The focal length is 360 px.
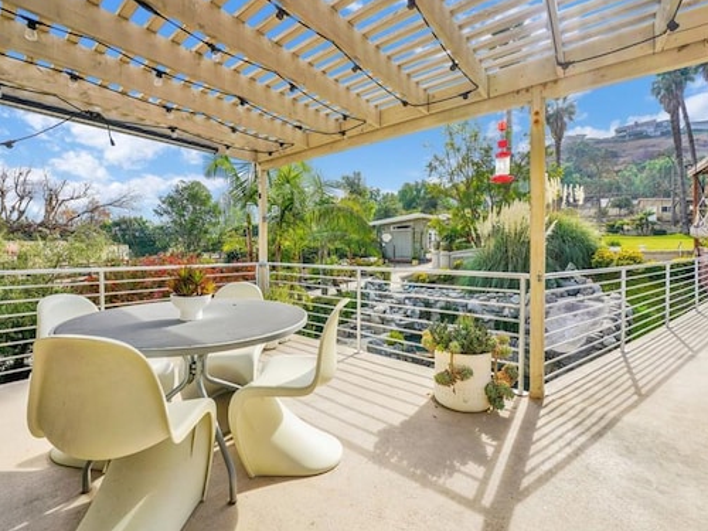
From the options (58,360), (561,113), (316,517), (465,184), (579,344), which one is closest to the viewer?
(58,360)

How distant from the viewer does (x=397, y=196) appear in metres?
26.8

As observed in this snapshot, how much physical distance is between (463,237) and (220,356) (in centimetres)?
867

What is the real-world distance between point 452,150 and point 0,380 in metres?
10.4

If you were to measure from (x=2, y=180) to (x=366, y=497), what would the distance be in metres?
10.1

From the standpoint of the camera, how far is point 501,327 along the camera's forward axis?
476 centimetres

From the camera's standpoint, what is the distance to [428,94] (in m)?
3.03

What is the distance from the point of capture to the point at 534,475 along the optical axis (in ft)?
6.12

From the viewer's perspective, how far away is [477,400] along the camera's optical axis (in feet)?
8.29

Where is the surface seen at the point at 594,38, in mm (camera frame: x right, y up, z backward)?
(1470, 1399, -2261)

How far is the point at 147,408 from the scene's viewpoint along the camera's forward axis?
116 cm

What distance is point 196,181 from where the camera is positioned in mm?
15631

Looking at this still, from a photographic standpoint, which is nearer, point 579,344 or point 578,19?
point 578,19

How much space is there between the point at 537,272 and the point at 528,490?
1459mm

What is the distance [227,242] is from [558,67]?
696 centimetres

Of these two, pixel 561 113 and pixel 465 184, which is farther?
pixel 561 113

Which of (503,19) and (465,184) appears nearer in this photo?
(503,19)

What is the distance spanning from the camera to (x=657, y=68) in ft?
7.34

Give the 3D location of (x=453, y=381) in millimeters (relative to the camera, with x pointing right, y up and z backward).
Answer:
(665, -779, -2508)

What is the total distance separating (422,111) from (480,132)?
26.8 ft

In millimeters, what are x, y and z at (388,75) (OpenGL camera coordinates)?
(236, 1337, -2520)

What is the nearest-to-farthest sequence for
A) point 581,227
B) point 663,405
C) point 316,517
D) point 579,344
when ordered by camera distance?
point 316,517 < point 663,405 < point 579,344 < point 581,227

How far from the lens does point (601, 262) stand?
602cm
